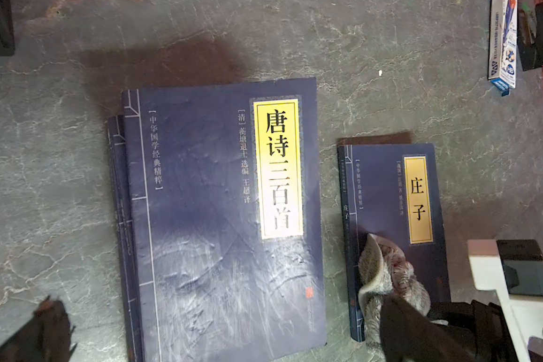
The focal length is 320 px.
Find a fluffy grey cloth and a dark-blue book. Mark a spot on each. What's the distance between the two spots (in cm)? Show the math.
Fluffy grey cloth: pixel (386, 273), depth: about 29.7 cm
Dark-blue book: pixel (221, 145), depth: about 21.6 cm
Offset across the image: about 19.2 cm
Depth offset = 29.7 - 21.6 = 8.1 cm
Distance = sqrt(offset across the image^2 + depth offset^2) = sqrt(19.2^2 + 8.1^2) = 20.8 cm
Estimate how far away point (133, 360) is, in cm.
21.4
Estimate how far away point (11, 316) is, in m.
0.20
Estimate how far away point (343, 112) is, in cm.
35.2
